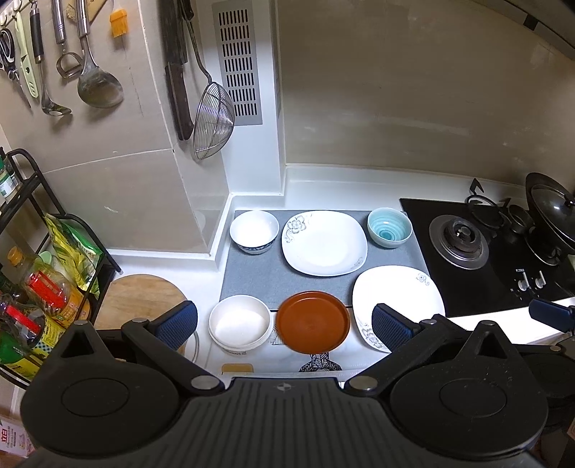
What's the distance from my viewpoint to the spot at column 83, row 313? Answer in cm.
46.9 cm
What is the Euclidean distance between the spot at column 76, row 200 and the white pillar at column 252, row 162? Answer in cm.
44.3 cm
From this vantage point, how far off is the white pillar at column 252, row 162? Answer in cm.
65.0 cm
